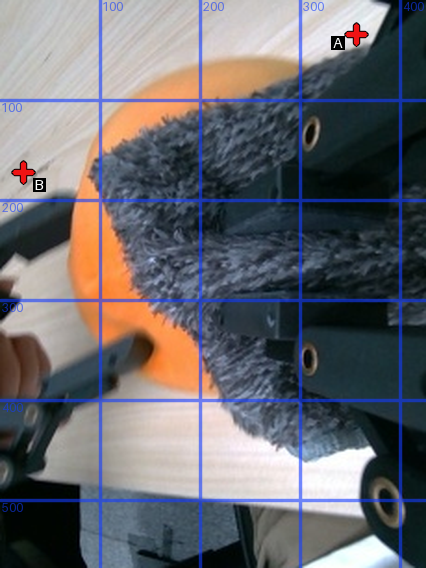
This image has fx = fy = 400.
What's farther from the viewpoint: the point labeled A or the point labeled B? point labeled B
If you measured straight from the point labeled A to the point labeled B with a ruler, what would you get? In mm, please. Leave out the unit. 301
